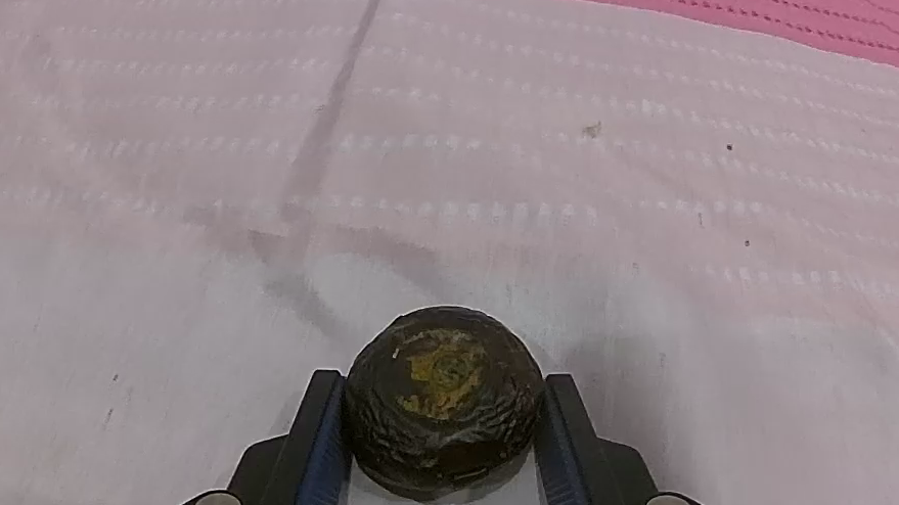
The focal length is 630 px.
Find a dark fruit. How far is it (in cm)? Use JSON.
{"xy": [439, 404], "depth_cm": 10.5}
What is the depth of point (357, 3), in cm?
21.1
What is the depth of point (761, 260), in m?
0.15
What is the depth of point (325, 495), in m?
0.10
